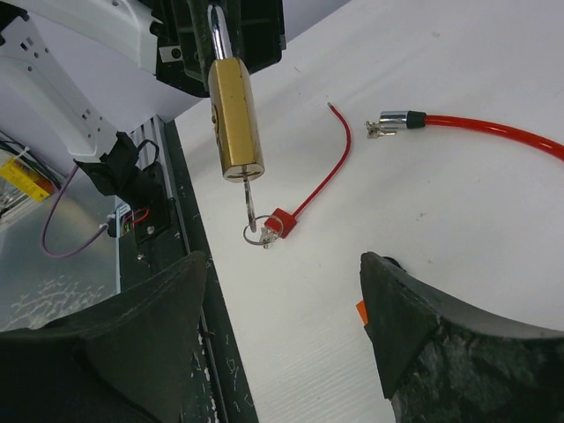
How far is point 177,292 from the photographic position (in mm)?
107

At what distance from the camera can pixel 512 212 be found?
358 millimetres

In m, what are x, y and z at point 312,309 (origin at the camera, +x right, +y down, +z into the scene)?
(0.031, 0.107, 0.391)

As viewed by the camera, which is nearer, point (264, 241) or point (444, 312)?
point (444, 312)

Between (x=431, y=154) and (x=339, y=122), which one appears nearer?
(x=431, y=154)

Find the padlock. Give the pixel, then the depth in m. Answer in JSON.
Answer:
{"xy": [234, 115], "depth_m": 0.122}

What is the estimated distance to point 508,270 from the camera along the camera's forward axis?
0.33m

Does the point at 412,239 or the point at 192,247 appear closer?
the point at 412,239

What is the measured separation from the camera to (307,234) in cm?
45.3

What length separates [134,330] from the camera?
7.8cm

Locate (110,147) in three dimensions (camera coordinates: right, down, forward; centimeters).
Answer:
(-26.8, -10.4, 52.7)

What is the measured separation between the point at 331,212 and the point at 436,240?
135 millimetres

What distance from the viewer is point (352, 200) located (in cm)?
45.3

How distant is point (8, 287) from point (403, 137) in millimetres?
794

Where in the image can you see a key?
[249,203]

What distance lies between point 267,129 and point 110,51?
1.342 ft

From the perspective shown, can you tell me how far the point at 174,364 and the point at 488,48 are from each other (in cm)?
59.8

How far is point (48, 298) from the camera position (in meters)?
0.61

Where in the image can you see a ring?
[260, 233]

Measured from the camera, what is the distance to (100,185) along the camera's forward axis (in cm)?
56.0
